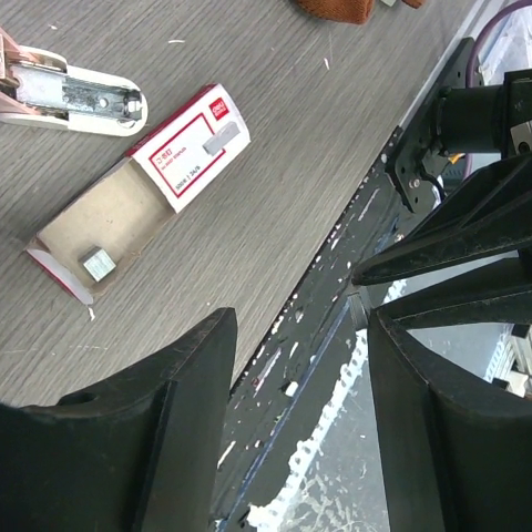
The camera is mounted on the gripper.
Estimate the real-world distance between the stapler at (29, 85) and the red label at (218, 108). -> Straight line: 9.8 cm.
width of the staple box at (118, 216)? -> My estimate is 3.9 cm.
how long is the staple box at (118, 216) actually, not in the image -> Around 13.3 cm long.
The stapler at (29, 85) or the staple box at (118, 216): which one is farther away from the camera? -> The staple box is farther.
What's the distance to the red label at (218, 108) from the camera position? -> 24.4 cm or so.
